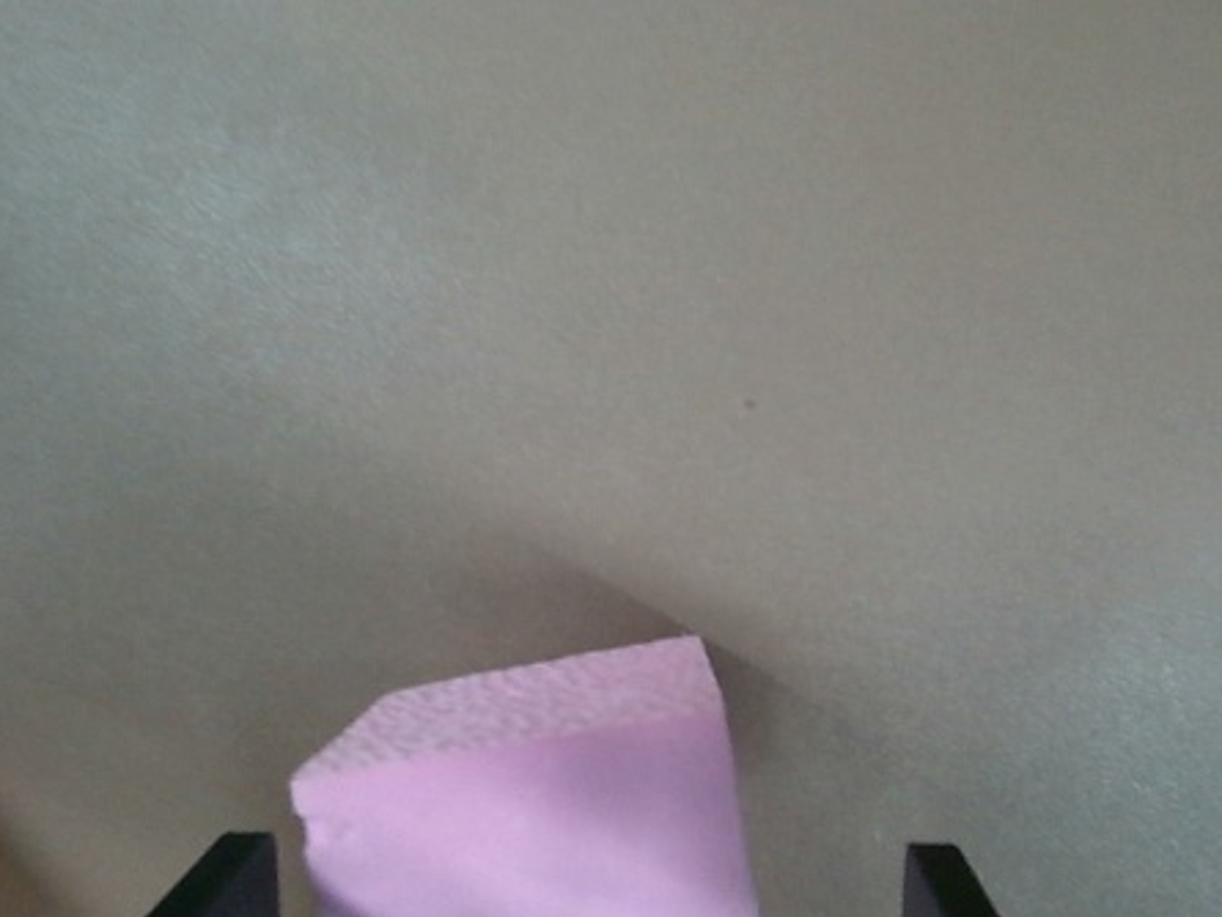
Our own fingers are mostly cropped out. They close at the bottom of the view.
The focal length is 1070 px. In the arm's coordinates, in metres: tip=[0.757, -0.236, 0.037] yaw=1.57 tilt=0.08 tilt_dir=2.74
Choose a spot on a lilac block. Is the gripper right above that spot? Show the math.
Lilac block: at (531, 866)
Spot straight below the gripper: (592, 897)
Offset right in the image ≈ -0.008 m
Offset up in the image ≈ 0.012 m
Image right, in the arm's axes = (cos(yaw), sin(yaw)) = (cos(1.57), sin(1.57)) = (0.001, 1.000)
Image up, in the arm's axes = (-sin(yaw), cos(yaw)) = (-1.000, 0.001)
Move = offset right × image right + offset up × image up = -0.008 × (0.001, 1.000) + 0.012 × (-1.000, 0.001) = (-0.012, -0.008) m
New position = tip + move = (0.757, -0.236) + (-0.012, -0.008) = (0.745, -0.244) m
Length of the move = √((-0.012)² + (-0.008)²) = 0.014 m
Lined up (within 0.02 m)? 0.014 < 0.02, so yes
